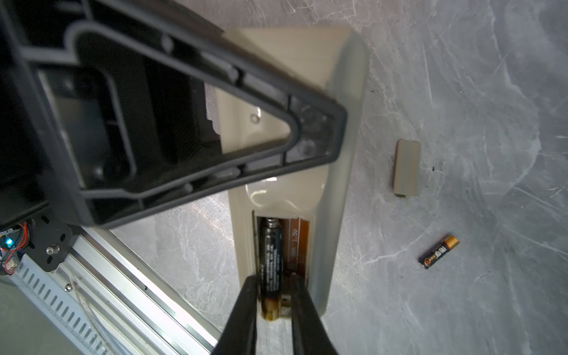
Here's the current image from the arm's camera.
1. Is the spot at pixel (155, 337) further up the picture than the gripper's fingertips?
No.
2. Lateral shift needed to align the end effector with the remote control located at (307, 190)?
0.012 metres right.
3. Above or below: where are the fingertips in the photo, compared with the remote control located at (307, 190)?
Below.
